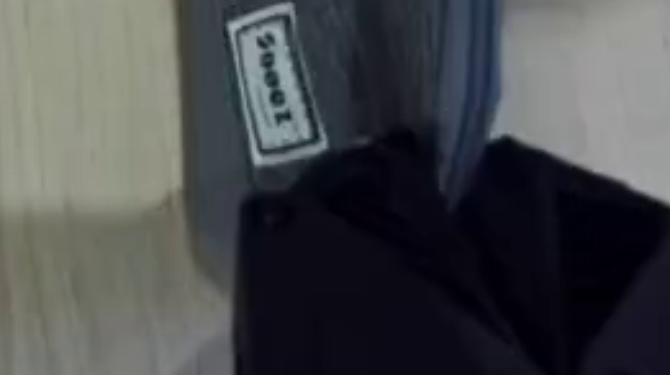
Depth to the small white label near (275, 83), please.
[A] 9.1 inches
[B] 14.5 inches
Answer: A
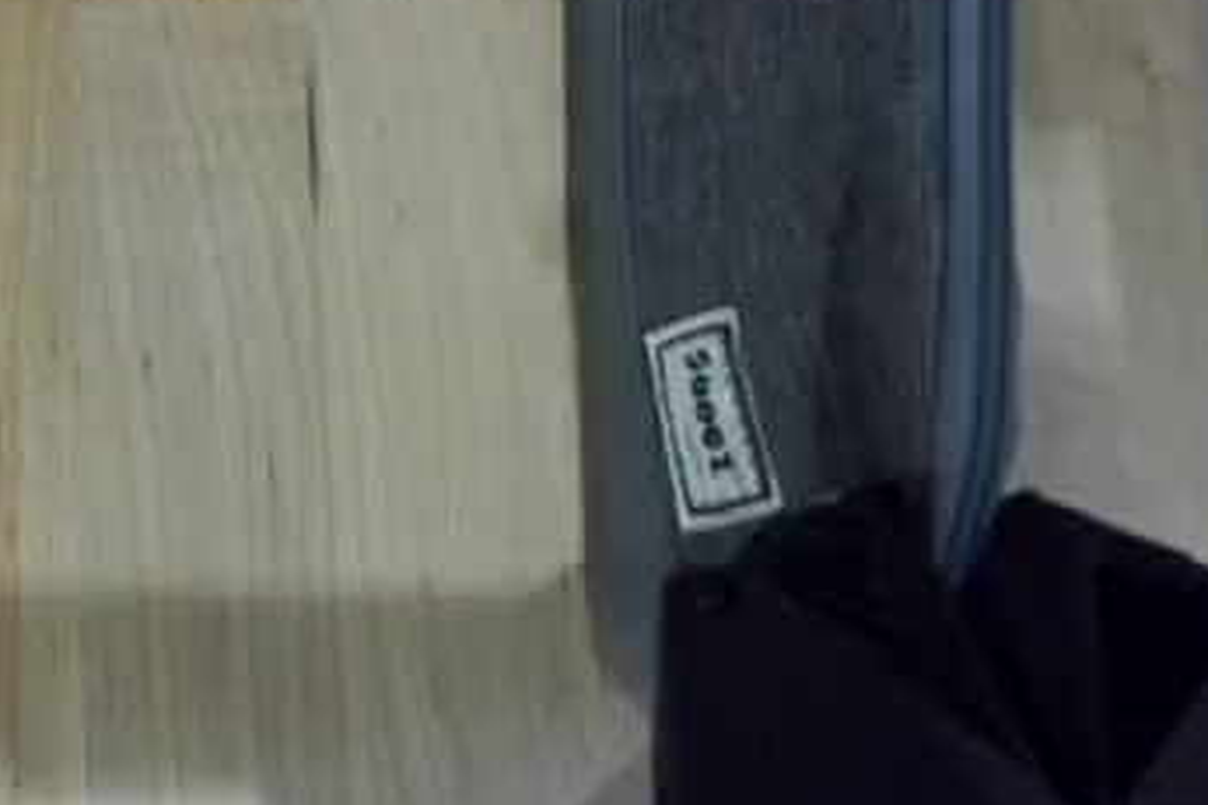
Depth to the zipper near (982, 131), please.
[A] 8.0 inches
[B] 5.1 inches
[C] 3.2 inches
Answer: A
